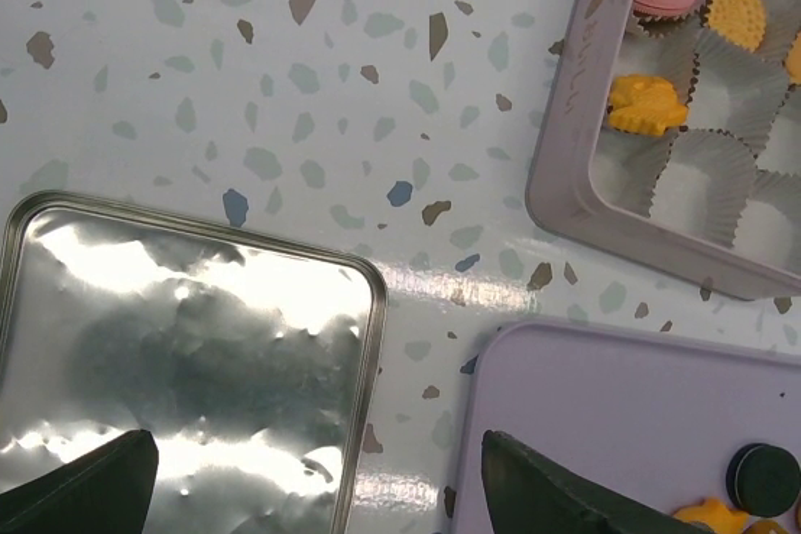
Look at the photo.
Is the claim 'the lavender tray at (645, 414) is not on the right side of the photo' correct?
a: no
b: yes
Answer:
a
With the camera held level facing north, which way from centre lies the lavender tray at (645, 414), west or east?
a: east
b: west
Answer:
a
